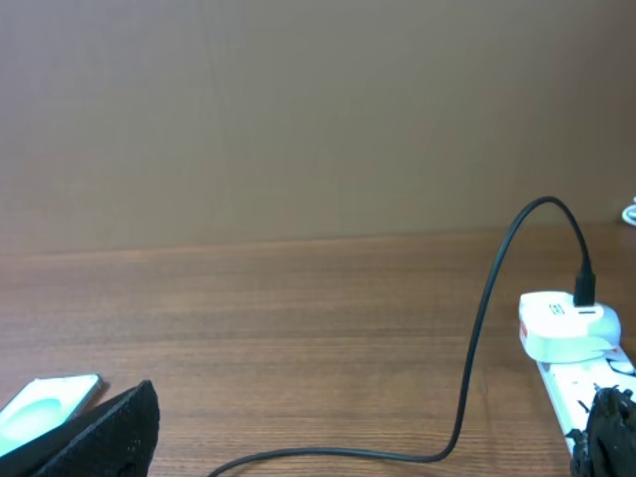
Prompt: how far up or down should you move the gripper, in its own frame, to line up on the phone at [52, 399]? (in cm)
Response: Down 19.2 centimeters.

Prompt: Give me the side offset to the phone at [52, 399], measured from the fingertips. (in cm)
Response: Left 26.4 centimeters.

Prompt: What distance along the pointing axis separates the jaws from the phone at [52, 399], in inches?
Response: 8.0 inches.

